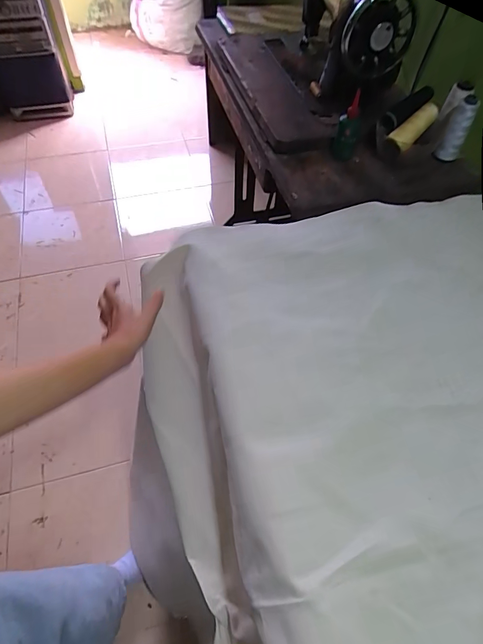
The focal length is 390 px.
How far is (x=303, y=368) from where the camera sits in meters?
0.482

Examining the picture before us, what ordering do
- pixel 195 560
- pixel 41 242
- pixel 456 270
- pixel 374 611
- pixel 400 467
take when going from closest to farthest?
pixel 374 611 < pixel 400 467 < pixel 195 560 < pixel 456 270 < pixel 41 242

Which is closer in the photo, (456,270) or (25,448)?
(456,270)

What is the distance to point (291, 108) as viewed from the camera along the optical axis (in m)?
0.828

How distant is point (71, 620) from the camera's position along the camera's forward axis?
0.508 metres

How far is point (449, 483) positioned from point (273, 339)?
0.825ft

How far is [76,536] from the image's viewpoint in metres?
1.006

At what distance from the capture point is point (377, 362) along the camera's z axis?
50.8 cm

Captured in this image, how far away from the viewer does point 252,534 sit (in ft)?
1.334

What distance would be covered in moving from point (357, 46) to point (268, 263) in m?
0.430

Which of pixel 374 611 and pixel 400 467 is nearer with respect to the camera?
pixel 374 611

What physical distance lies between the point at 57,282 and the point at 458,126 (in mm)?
1361

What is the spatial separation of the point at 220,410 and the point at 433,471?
0.245 meters

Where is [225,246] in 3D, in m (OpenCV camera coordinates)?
(-0.023, -0.113, 0.588)

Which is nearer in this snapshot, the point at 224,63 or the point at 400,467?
the point at 400,467

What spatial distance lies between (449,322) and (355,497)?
0.947ft

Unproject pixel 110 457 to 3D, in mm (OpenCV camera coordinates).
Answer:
(-377, 389, 1131)

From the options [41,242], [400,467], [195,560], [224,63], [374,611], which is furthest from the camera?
[41,242]

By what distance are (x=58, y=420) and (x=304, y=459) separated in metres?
0.954

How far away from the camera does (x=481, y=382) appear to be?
49.7 centimetres

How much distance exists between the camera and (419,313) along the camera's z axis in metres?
0.555

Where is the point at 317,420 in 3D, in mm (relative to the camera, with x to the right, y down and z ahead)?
(87, 112, 449)

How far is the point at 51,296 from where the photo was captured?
1485mm
